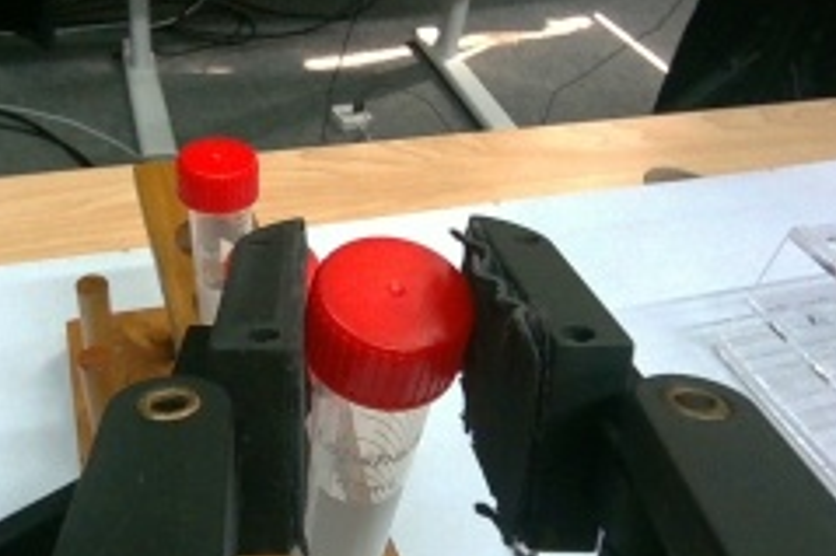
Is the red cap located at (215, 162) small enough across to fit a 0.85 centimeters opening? no
